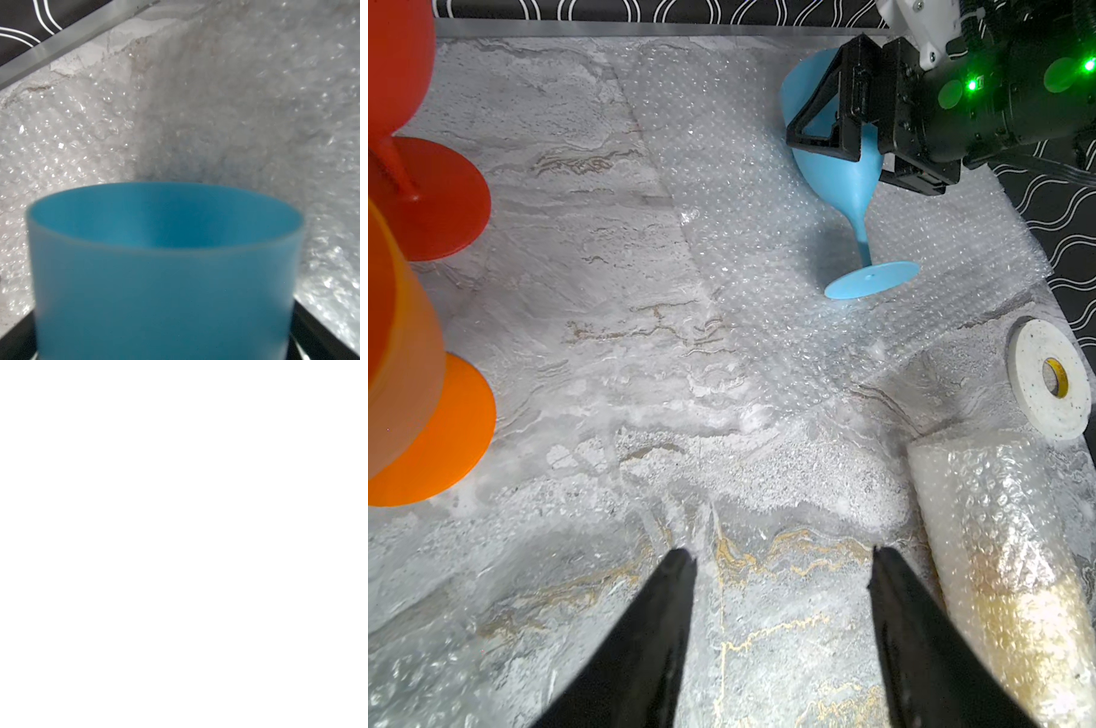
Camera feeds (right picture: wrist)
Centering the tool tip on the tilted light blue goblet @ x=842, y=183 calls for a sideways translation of 4.4 cm right.
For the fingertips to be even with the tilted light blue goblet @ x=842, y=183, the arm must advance 27.8 cm.
